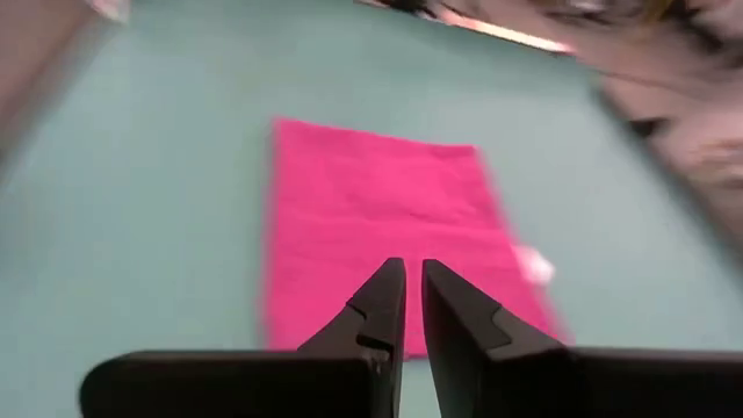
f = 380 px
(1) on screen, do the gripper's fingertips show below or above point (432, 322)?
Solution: above
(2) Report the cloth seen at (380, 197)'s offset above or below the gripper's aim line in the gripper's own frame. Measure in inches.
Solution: 2 in down
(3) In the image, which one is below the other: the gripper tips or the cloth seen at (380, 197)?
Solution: the gripper tips
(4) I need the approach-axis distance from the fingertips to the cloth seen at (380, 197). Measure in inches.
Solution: about 9 in
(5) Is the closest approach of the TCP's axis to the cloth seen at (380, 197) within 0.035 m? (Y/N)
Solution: N
